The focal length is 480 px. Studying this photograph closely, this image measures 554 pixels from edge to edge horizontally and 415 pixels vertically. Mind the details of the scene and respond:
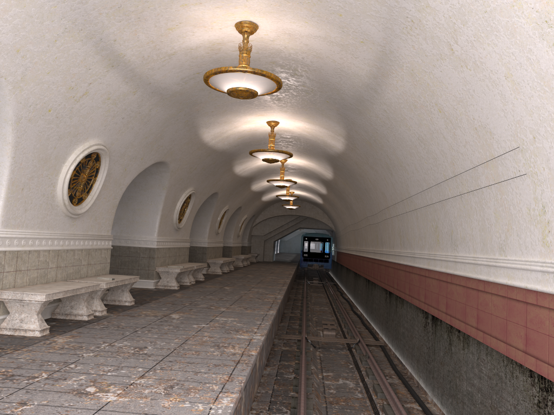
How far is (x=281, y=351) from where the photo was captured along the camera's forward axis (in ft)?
33.2

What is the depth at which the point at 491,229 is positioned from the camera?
5037 mm

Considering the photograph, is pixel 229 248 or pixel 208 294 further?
pixel 229 248

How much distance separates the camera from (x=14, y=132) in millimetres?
5478

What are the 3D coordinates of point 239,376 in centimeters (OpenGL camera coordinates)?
(-35, -156, -442)

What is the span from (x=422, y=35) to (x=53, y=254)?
566 centimetres

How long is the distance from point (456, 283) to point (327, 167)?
8910 mm

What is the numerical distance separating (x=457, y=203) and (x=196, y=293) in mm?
6800

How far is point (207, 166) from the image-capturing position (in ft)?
42.7

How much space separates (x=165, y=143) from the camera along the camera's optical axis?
955 cm

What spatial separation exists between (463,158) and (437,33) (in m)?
1.59

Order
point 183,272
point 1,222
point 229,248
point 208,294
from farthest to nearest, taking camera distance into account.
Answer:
1. point 229,248
2. point 183,272
3. point 208,294
4. point 1,222

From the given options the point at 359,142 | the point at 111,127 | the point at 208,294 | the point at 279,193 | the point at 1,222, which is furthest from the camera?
the point at 279,193

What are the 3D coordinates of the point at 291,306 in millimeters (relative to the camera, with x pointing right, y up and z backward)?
(547, -3630, -17638)

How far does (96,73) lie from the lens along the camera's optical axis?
6031mm

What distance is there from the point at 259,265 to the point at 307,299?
690cm

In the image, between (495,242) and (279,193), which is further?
(279,193)

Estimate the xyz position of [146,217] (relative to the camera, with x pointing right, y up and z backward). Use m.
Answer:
(-3.16, -0.24, -11.65)

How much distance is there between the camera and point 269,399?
6.97 meters

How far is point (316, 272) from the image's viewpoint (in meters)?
43.5

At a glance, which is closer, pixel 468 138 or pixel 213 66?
pixel 468 138

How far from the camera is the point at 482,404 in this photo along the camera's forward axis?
212 inches

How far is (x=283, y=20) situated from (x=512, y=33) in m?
3.08
